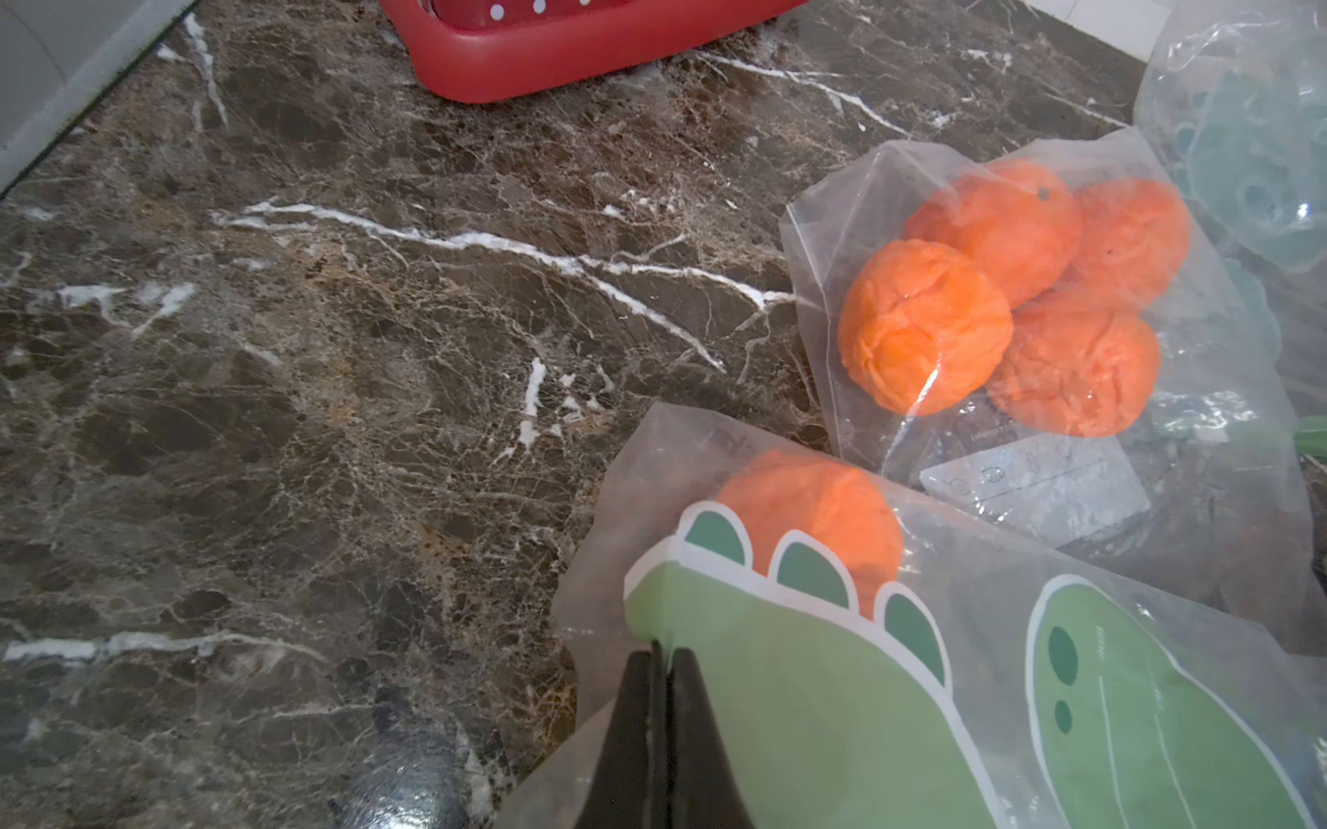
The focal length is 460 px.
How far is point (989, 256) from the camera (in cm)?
20.8
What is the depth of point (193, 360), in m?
0.185
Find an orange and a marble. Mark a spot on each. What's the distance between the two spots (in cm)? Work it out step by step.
Orange: pixel (923, 323), depth ≈ 19.0 cm
Marble: pixel (356, 303), depth ≈ 20.5 cm
Difference in the image plane ≈ 24.2 cm
Depth difference = 20.5 - 19.0 = 1.5 cm
Distance = √(difference in the image plane² + depth difference²) = √(24.2² + 1.5²) = 24.2 cm
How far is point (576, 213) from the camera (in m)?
0.242
